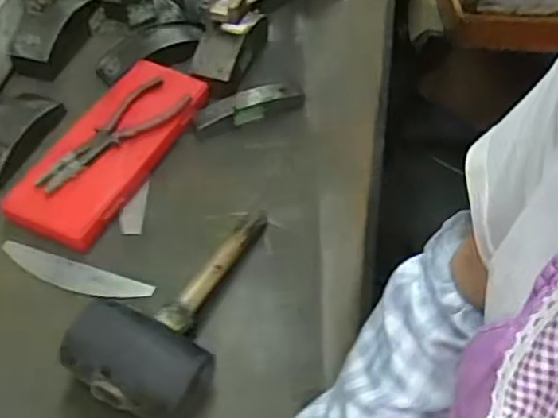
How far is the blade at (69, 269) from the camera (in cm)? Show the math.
Edge pixels: (2, 249), (151, 296)
Actual size ≈ 15.2 cm
Size in pixels = √((151 - 2)² + (296 - 249)²) = 156 px
Focal length ≈ 640 px
Distance from the camera = focal length × actual size / size in pixels = 640 × 15.2 / 156 = 62.4 cm
